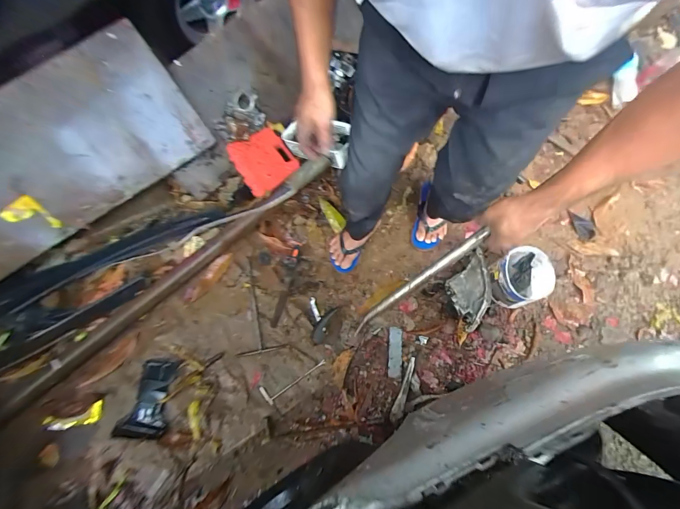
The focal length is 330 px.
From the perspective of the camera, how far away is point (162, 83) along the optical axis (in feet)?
3.557

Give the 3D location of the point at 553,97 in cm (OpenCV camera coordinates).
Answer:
(30.9, -22.7, 47.7)

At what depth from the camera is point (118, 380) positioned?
1.068 meters

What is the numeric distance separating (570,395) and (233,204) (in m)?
1.087

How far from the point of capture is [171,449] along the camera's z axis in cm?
98.5

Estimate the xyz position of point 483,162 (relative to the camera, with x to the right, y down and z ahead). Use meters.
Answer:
(0.265, -0.170, 0.611)

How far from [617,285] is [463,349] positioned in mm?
626

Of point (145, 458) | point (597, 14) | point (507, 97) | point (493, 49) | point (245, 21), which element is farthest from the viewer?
point (245, 21)

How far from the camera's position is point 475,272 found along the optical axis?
1.064 m

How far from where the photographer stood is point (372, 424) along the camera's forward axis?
0.981 metres

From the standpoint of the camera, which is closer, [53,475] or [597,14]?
[597,14]

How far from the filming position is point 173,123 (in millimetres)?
1134

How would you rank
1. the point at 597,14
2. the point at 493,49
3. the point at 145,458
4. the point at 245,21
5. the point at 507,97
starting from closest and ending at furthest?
the point at 597,14 → the point at 493,49 → the point at 507,97 → the point at 145,458 → the point at 245,21

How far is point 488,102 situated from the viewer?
49.9 centimetres

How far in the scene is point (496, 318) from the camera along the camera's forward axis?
1084 mm

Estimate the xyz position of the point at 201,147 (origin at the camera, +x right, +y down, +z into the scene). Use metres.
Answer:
(-0.515, -0.397, 1.225)

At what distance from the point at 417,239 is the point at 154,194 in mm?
1038

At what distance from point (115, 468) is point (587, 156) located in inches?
53.03

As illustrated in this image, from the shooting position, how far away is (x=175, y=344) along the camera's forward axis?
1056mm

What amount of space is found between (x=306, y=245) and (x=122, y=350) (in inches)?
27.31

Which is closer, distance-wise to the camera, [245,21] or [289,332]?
[289,332]

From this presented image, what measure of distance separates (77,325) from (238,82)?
1026 millimetres

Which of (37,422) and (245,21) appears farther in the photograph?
(245,21)
